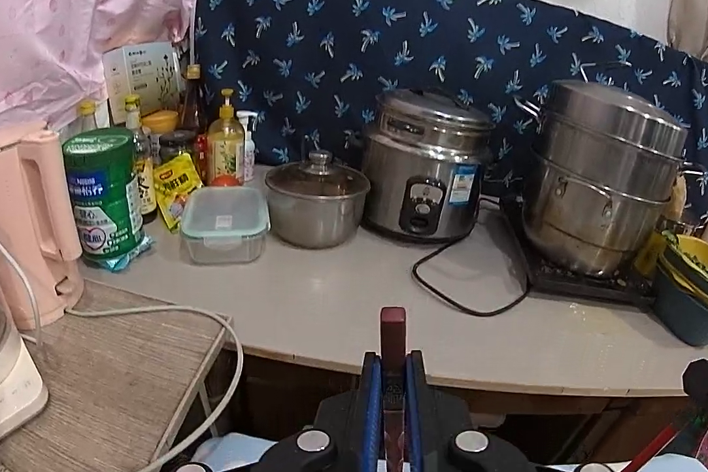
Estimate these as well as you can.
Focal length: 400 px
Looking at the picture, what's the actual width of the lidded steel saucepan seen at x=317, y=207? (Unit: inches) Around 6.9 inches
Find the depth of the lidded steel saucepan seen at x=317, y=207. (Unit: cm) Around 65.4 centimetres
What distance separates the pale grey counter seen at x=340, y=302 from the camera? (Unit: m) Around 0.580 metres
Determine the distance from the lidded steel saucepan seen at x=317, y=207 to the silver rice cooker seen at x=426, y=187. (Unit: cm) Around 18.9 centimetres
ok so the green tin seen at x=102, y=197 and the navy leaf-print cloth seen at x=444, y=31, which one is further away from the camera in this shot The navy leaf-print cloth
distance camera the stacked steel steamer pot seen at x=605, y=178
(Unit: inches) Around 22.5 inches
